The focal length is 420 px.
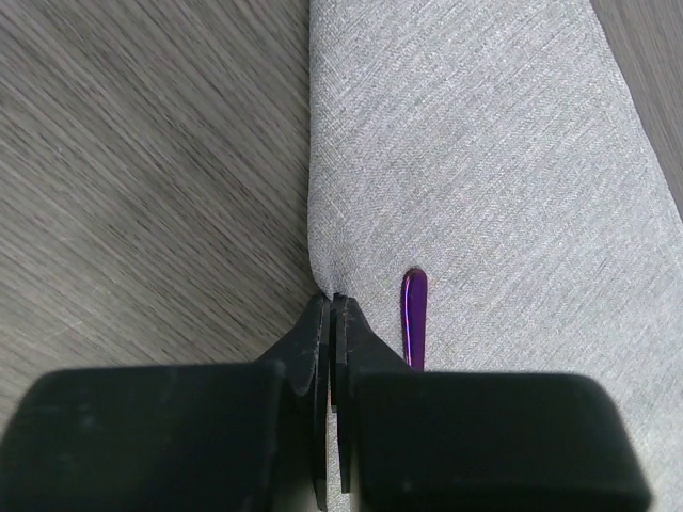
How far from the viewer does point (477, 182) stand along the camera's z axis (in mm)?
169

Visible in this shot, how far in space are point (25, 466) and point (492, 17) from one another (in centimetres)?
18.4

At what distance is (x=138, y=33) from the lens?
0.12 m

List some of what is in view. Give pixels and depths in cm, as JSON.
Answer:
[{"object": "thin purple utensil", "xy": [413, 315], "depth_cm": 16.8}]

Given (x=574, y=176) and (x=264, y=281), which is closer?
(x=264, y=281)

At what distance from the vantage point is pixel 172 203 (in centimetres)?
12.7

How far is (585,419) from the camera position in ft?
0.10

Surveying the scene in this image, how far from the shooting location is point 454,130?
160 millimetres

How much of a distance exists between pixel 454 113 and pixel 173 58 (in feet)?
0.33

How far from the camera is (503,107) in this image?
168 mm

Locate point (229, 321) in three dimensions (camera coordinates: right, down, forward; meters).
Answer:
(-0.038, 0.022, 0.141)

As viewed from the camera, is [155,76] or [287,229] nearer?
[155,76]

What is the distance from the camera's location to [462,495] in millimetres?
29

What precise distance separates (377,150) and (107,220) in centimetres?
8.9

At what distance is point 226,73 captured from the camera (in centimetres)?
12.6

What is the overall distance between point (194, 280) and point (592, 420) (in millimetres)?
122

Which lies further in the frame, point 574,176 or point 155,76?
point 574,176

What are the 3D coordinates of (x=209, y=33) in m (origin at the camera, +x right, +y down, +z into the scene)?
(-0.039, -0.065, 0.122)
